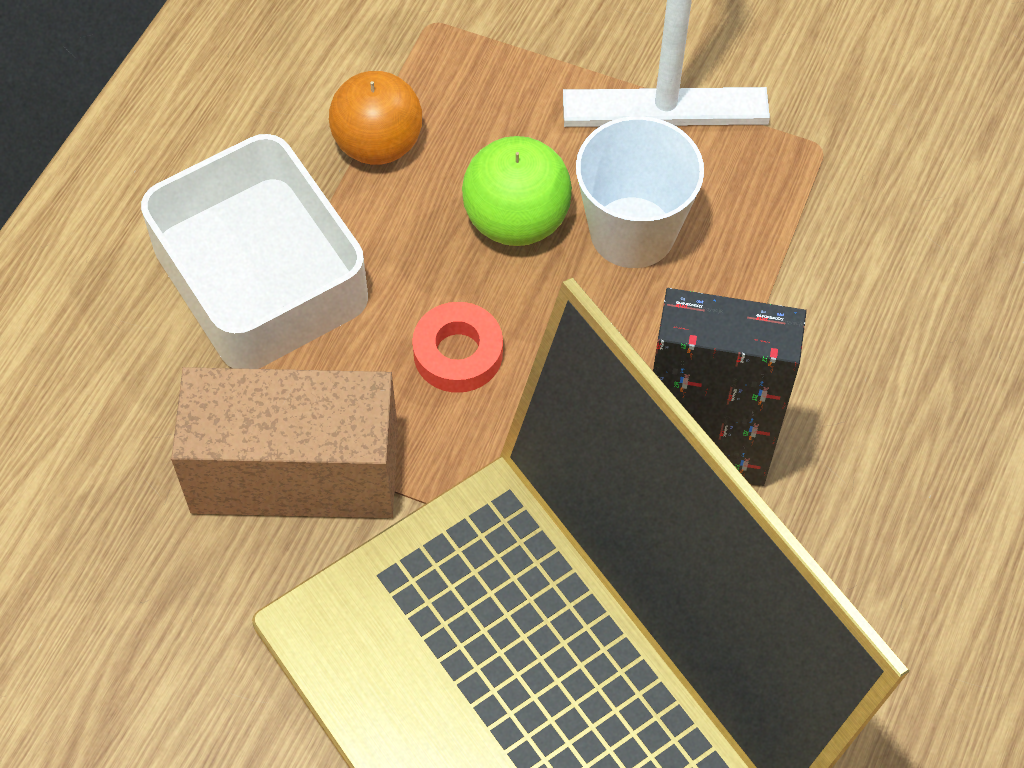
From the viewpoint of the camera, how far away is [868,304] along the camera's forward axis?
1361mm

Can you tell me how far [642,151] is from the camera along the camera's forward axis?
135.9 centimetres

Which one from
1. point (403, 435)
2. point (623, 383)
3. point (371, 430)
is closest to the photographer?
point (623, 383)

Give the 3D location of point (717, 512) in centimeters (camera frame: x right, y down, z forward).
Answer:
(12.3, 7.7, 109.3)

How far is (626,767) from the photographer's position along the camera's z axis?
1.18 metres

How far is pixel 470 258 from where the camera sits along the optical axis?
137.5 cm

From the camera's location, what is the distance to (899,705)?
3.977 feet

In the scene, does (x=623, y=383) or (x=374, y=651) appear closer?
(x=623, y=383)

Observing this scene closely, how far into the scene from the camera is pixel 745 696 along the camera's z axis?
1.15 metres

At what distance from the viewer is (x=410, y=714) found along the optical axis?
1.19 m

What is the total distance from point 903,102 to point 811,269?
178mm

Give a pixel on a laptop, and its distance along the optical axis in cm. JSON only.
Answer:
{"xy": [585, 600], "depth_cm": 123.0}

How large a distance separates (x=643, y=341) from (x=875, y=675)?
0.38 meters

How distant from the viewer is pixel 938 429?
1.31m

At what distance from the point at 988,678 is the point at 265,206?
628mm

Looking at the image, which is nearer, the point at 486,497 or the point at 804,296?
the point at 486,497

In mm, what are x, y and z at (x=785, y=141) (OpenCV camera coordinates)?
(213, -189, 1428)

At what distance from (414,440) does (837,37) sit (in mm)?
495
